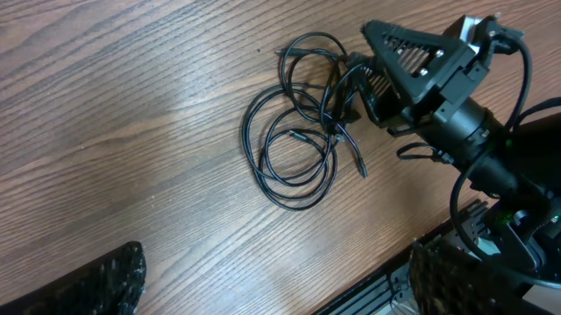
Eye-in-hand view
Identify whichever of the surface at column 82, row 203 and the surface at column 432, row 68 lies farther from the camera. the surface at column 82, row 203
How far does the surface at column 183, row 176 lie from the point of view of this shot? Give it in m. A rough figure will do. ~0.34 meters
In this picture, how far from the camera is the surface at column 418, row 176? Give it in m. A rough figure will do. ~0.48 meters
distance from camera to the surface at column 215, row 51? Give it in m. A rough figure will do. ~0.33 meters
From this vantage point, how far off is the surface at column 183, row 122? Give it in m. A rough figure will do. ~0.33 meters
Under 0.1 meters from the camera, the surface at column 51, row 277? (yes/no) no
